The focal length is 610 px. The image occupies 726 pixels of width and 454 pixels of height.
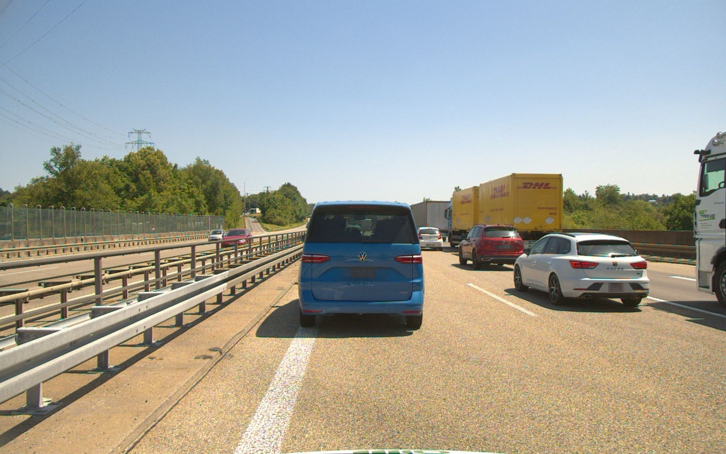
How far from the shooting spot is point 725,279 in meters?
12.3

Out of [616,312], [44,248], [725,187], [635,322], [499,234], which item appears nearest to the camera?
[635,322]

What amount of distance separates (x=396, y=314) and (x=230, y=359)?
2986mm

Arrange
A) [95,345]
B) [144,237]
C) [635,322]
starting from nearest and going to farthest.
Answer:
[95,345] < [635,322] < [144,237]

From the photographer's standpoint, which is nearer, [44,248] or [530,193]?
[530,193]

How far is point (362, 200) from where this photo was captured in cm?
953

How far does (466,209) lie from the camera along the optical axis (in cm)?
4090

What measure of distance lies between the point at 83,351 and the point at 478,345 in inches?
193

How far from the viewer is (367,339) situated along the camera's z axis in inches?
327

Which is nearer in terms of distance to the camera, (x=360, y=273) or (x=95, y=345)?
(x=95, y=345)

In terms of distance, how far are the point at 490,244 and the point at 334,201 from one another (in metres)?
14.1

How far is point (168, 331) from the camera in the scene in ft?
26.9

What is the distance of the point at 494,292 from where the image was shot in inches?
568

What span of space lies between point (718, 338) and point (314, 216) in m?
5.99

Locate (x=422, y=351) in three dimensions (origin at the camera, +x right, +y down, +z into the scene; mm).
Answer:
(664, 1526, 7615)

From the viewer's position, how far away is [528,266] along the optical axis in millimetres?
14436

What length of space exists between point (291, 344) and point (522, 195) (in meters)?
23.7

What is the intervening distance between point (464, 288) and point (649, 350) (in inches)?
301

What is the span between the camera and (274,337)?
846 centimetres

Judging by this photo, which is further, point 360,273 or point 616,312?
point 616,312

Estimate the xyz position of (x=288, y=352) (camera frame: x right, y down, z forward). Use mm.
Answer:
(-991, 1512, 7529)

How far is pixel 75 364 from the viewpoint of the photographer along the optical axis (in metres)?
4.52

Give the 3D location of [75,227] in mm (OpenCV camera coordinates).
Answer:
(-25670, 327, 53490)
